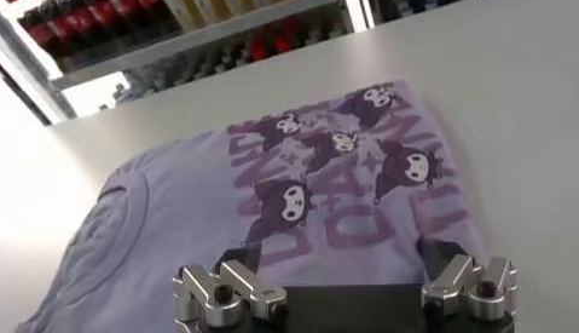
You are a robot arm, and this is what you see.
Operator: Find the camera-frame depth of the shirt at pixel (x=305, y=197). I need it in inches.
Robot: About 10.9 inches
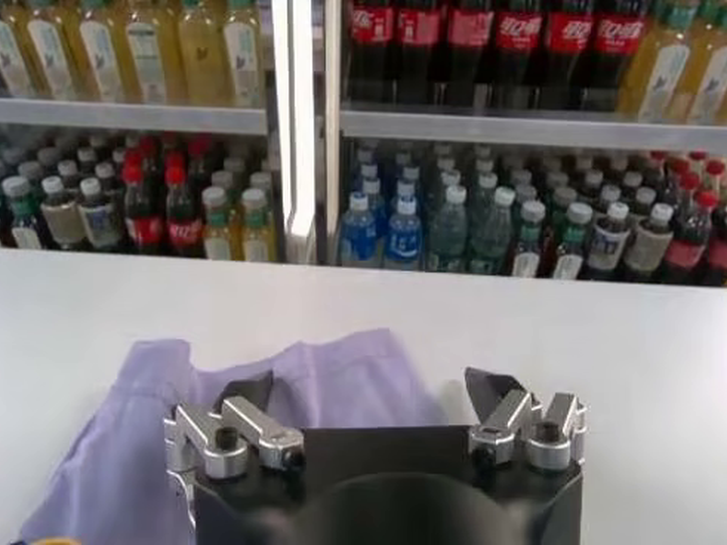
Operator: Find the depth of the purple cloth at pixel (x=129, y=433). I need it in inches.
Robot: About 7.8 inches
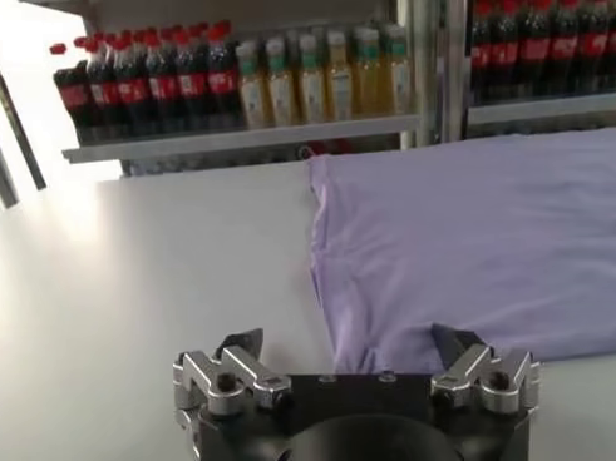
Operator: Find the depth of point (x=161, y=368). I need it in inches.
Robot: About 8.9 inches
